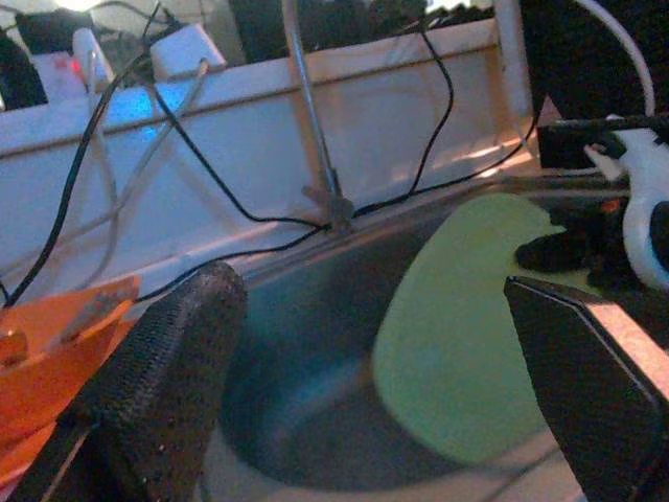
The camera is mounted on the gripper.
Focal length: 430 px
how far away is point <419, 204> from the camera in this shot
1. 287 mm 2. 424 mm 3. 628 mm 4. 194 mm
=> 3.
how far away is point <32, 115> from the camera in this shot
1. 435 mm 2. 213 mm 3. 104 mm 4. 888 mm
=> 1.
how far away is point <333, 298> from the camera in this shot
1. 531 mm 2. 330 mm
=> 1.
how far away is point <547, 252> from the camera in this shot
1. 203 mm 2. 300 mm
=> 2.
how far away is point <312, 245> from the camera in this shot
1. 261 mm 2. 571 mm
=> 2.
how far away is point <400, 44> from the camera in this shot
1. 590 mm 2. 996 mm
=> 1.
